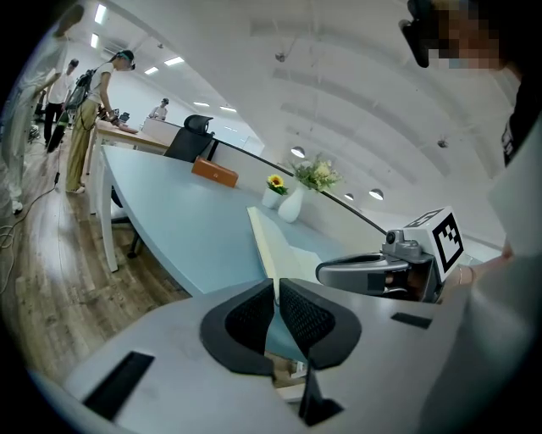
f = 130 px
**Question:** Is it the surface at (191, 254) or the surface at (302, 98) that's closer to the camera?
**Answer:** the surface at (191, 254)

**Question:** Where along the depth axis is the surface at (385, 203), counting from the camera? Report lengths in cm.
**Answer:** 385.5 cm

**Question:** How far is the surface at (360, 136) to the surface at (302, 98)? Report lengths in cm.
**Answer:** 204.1 cm

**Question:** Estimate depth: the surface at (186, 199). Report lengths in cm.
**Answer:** 29.9 cm

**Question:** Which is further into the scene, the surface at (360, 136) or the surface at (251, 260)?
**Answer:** the surface at (360, 136)

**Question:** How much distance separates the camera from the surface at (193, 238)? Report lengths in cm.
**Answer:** 19.6 cm

